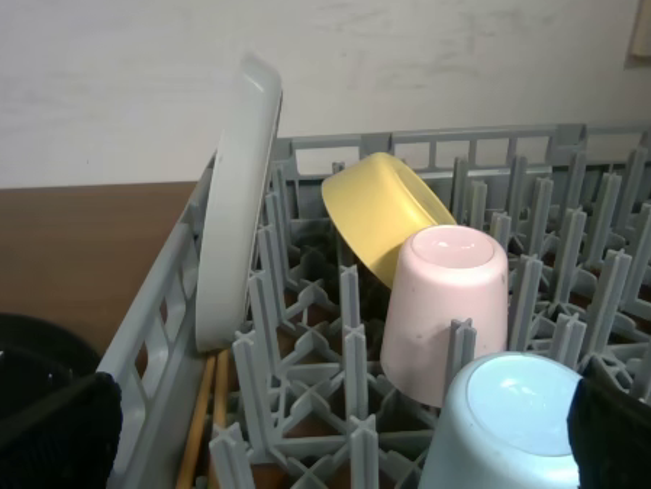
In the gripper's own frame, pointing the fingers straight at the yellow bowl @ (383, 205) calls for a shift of 2.5 centimetres right and 4.3 centimetres down.
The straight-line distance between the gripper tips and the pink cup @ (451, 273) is 16.0 centimetres.
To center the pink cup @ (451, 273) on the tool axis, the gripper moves 5.6 centimetres right and 5.2 centimetres down.
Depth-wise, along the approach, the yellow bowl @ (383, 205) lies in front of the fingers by 21.2 centimetres.
